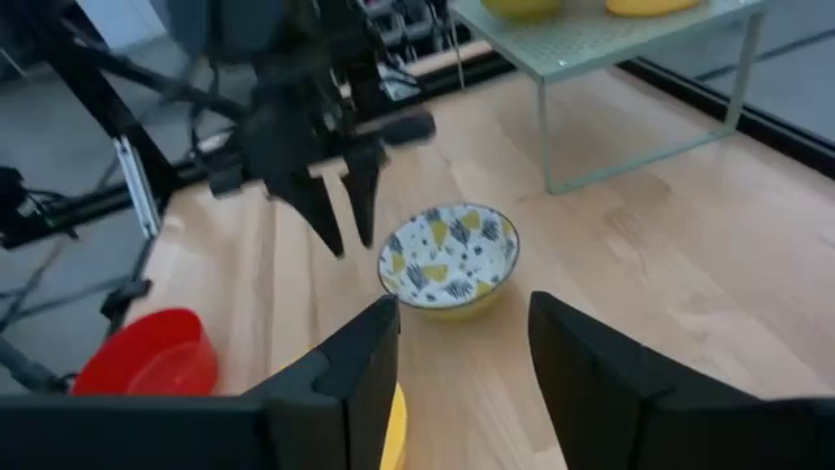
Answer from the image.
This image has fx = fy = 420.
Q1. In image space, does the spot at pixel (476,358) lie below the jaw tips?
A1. Yes.

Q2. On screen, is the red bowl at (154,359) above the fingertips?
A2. No.

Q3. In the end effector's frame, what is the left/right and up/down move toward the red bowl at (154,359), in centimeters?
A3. Left: 27.7 cm; down: 20.7 cm.

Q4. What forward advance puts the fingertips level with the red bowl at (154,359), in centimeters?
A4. Approx. 25.4 cm.

